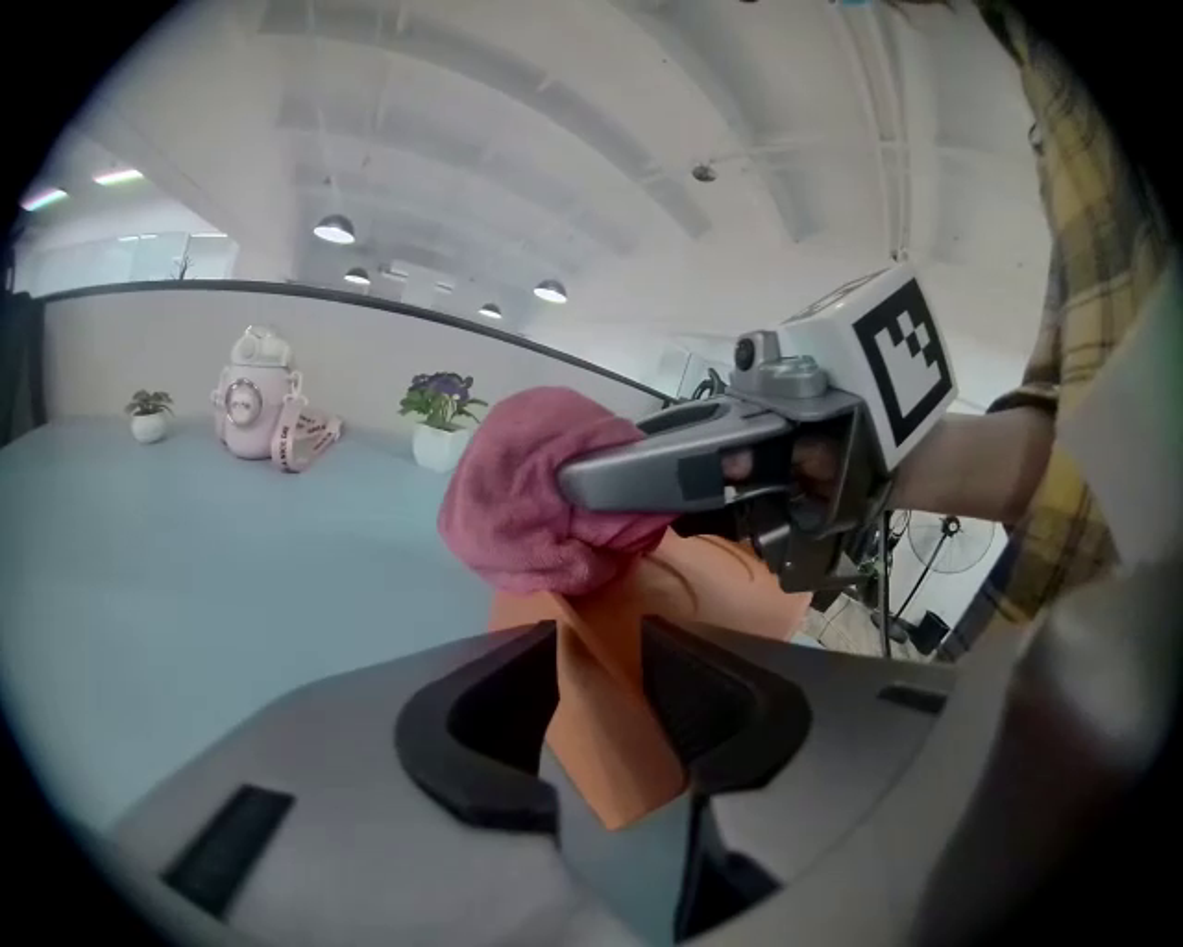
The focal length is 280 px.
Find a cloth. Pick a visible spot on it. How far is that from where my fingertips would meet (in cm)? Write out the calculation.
Where the fingertips would meet: at (614, 605), depth ~ 11.0 cm
Cloth: at (507, 520), depth ~ 12.4 cm
Forward = object depth - fingertip depth = 12.4 - 11.0 = 1.4 cm
Right of the fingertips ~ -4.8 cm
Down from the fingertips ~ -3.4 cm
Straight-line distance = sqrt(forward**2 + right**2 + down**2) = sqrt(1.4**2 + (-4.8)**2 + (-3.4)**2) = 6.0 cm
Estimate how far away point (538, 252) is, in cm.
390.1
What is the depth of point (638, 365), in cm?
430.9
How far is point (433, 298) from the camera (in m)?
4.29
